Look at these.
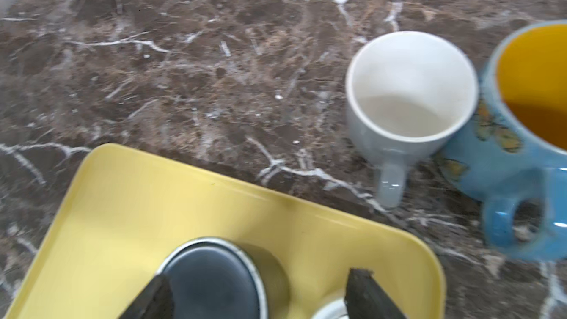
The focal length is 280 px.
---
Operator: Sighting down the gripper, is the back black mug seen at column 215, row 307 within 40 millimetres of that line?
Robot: no
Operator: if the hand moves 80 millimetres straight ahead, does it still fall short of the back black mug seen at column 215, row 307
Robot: no
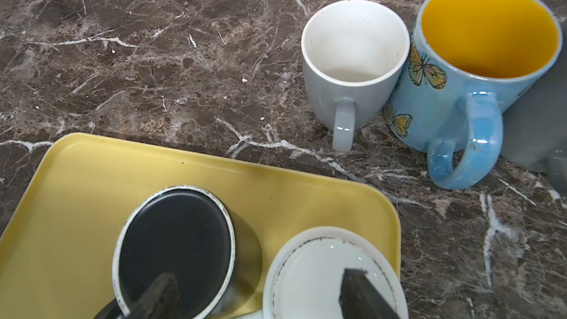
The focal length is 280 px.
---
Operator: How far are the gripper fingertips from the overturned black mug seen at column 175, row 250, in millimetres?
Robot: 100
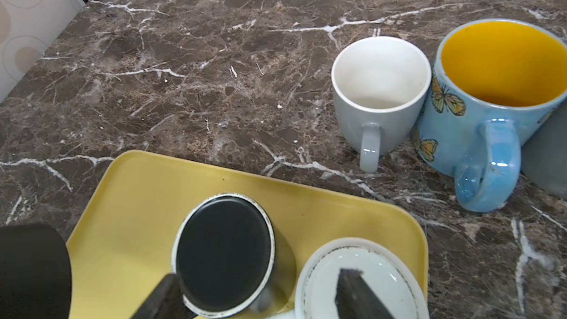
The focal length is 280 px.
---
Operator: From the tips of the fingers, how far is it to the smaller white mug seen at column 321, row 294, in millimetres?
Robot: 117
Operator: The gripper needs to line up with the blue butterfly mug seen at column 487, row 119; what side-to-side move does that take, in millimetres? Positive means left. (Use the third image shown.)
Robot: -163
